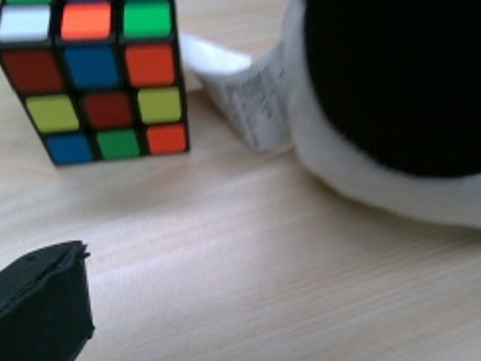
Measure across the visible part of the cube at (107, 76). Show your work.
Physical size ≈ 5.5 cm
Edge pixels: (9, 84), (180, 71)
Apparent size = √((180 - 9)² + (84 - 71)²) = 171 px
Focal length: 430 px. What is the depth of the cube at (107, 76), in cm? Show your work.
Depth = focal length × physical size / apparent size = 430 × 5.5 / 171 = 13.8 cm
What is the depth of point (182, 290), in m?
0.152
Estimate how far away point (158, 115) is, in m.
0.158
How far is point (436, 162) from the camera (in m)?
0.114
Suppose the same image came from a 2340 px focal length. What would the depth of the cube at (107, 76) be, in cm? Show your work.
Depth = focal length × physical size / apparent size = 2340 × 5.5 / 171 = 75.3 cm
